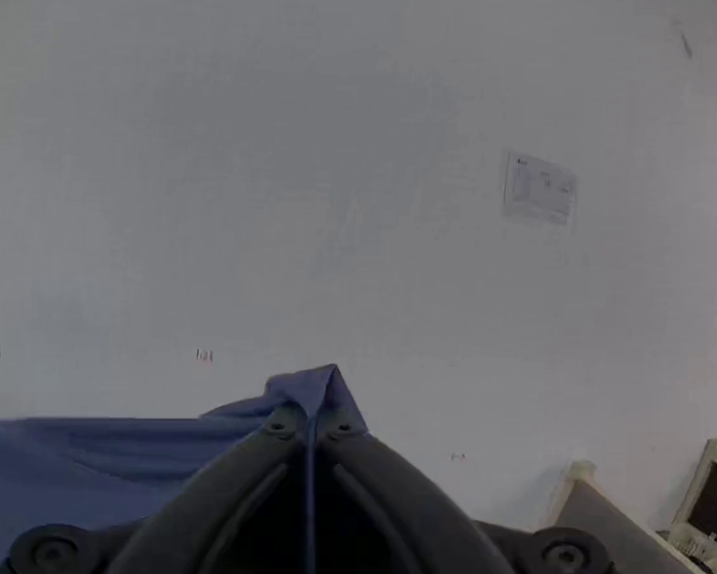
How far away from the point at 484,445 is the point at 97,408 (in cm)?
92.3

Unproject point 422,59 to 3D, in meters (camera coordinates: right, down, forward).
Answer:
(0.159, -0.508, 0.719)

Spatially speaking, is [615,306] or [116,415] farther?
[615,306]

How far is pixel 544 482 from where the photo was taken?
2.780 feet

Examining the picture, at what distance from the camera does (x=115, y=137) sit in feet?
2.138

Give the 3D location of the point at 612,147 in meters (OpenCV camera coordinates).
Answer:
(0.700, -0.349, 0.797)

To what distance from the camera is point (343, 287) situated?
2.437 feet

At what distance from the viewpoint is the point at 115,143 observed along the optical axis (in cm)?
65.3

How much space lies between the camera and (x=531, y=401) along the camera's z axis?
0.818m

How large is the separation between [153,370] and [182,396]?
8.6 centimetres

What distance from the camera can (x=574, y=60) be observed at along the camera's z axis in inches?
30.10

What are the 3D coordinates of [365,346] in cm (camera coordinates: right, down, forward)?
(1.6, 12.3, 75.8)

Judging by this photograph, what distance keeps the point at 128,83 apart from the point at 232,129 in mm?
300

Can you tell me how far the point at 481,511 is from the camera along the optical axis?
2.728 feet

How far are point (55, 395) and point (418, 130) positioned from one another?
1.075 metres

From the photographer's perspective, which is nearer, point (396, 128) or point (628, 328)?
point (396, 128)

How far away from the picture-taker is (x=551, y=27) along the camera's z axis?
749 millimetres

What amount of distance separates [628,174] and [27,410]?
1736mm

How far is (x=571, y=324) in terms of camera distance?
81.6cm

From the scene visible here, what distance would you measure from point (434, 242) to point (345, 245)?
18.6 centimetres
